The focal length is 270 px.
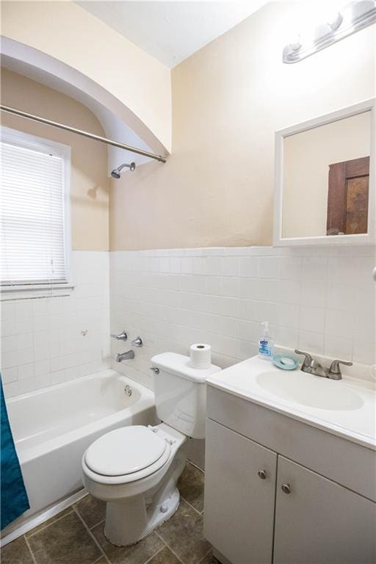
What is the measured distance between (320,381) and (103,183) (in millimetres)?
2206

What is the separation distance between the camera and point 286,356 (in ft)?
4.11

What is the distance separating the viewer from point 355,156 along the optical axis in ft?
3.42

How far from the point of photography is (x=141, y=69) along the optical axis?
1689 millimetres

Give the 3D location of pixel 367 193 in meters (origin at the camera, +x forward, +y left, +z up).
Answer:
(1.00, -0.65, 0.32)

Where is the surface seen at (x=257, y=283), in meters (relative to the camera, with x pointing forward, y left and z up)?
(1.40, -0.35, -0.01)

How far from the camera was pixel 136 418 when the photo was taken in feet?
5.81

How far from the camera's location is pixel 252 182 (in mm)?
1419

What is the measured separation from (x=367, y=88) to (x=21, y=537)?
251 centimetres

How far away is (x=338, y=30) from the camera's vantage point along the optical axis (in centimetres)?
106

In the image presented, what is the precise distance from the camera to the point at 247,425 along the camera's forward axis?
0.98 metres

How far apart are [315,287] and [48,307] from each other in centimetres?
186

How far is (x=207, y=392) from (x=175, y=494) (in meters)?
0.86

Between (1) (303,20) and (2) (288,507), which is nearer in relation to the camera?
(2) (288,507)

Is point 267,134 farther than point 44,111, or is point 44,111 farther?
point 44,111

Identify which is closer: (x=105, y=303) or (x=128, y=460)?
(x=128, y=460)

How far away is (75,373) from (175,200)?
1610 mm

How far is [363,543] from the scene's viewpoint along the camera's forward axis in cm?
74

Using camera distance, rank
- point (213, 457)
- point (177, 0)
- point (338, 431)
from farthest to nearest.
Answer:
point (177, 0) > point (213, 457) > point (338, 431)

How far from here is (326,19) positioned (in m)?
1.10

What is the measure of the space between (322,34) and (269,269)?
97cm

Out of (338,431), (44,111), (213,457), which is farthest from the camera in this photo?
(44,111)

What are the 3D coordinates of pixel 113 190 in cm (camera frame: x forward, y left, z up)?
(239, 65, 80)
